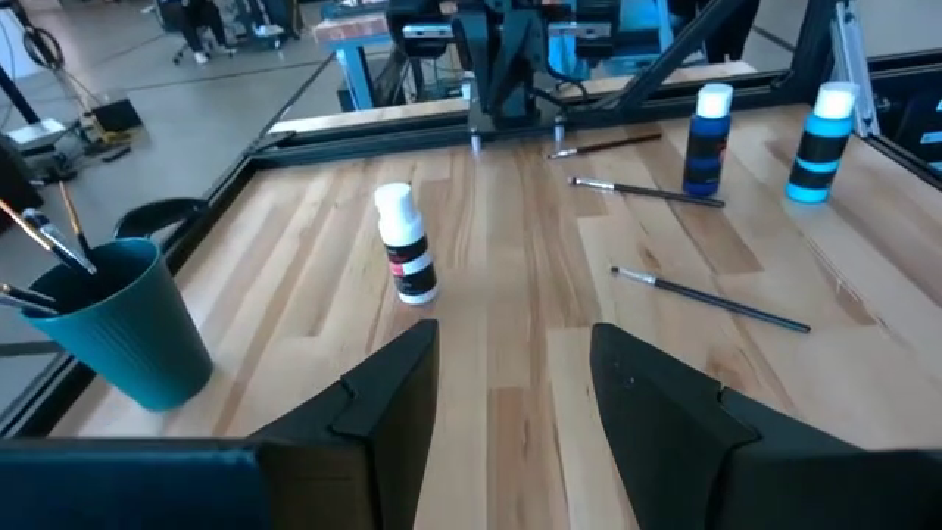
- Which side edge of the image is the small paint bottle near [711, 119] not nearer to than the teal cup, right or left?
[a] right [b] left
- [b]
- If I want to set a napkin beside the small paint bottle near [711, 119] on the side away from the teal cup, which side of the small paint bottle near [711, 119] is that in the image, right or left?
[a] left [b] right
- [b]
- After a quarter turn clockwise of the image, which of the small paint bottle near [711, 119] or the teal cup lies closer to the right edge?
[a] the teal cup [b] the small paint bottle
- [b]
